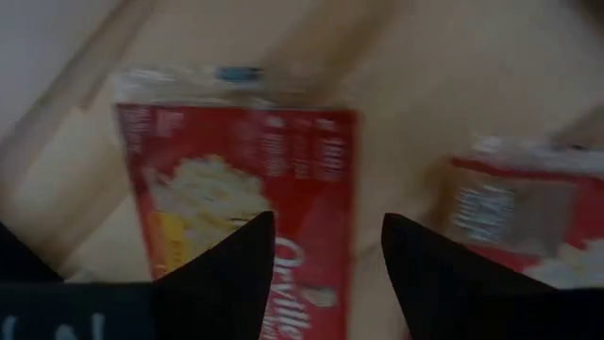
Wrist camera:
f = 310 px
TCP approach distance the popcorn bag at (x=233, y=156) - 1.4 centimeters.
the popcorn bag at (x=233, y=156) horizontal side vs hand - Left.
EE-frame vertical error the popcorn bag at (x=233, y=156) - Up: 2.2 centimeters.
